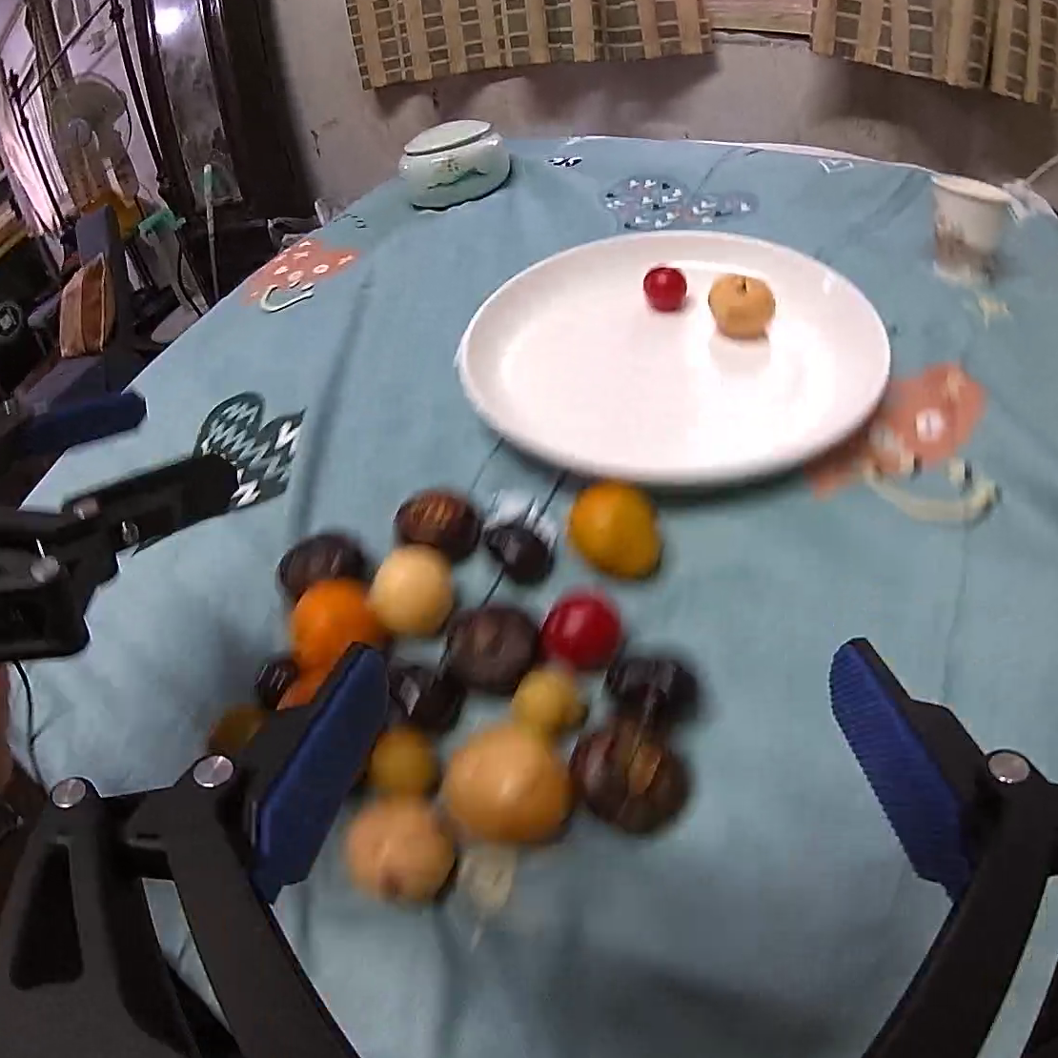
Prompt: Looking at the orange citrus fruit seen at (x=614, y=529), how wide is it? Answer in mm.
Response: approx. 39 mm

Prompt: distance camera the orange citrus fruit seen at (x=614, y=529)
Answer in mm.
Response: approx. 242 mm

